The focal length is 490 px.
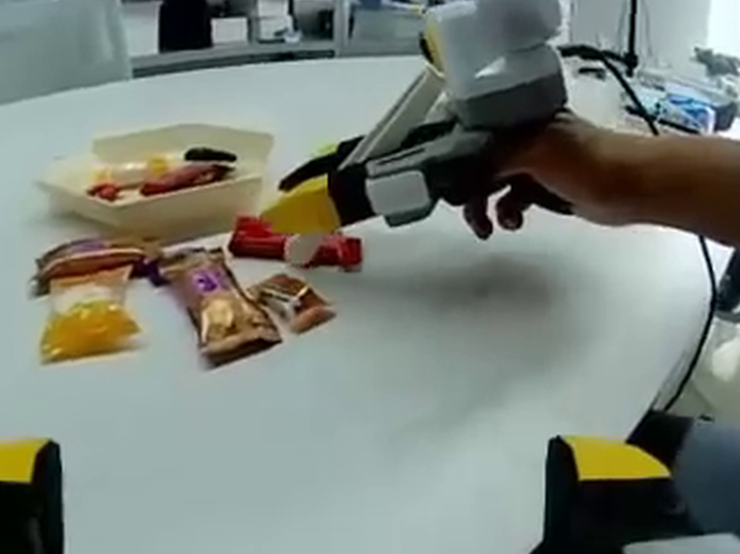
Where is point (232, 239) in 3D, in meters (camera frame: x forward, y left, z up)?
(0.310, 0.090, 0.025)

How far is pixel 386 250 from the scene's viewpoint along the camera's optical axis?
332 millimetres

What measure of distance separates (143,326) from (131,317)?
0.018 metres

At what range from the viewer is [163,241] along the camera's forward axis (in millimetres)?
313

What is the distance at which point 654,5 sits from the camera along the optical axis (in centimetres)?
390.0

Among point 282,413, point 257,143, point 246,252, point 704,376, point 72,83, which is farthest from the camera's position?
point 704,376

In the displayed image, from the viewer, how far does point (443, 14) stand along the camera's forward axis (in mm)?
222

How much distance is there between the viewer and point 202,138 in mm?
466

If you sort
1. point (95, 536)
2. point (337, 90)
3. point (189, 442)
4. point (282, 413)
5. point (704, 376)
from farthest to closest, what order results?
1. point (704, 376)
2. point (337, 90)
3. point (282, 413)
4. point (189, 442)
5. point (95, 536)

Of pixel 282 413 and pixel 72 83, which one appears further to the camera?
pixel 72 83

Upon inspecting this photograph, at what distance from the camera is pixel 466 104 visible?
234 mm

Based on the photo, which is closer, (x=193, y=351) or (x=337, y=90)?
(x=193, y=351)

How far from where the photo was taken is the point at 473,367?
0.235 m

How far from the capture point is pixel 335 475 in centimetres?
17.5

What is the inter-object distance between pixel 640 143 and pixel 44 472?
0.297 metres

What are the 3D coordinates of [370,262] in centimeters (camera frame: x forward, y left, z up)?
(31.6, 0.0, 1.0)

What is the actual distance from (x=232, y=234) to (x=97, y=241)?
0.320 feet

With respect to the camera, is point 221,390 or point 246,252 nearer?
point 221,390

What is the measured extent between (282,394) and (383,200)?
4.43 inches

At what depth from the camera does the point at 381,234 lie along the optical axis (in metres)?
0.352

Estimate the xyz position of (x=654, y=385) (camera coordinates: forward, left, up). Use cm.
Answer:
(22.5, -15.4, -6.1)

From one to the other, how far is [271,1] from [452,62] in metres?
2.654

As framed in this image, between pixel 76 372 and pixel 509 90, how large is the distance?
0.258 m
